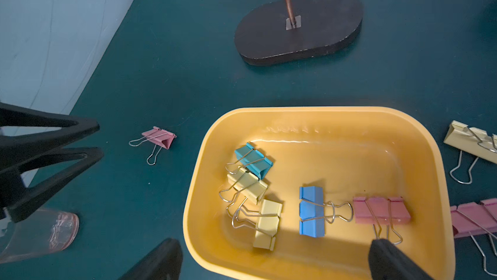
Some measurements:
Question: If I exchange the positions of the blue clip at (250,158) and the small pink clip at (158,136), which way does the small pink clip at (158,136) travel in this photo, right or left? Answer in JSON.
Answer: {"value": "right"}

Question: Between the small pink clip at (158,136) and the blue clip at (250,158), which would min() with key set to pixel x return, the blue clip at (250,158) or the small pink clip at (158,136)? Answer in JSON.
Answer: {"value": "the small pink clip"}

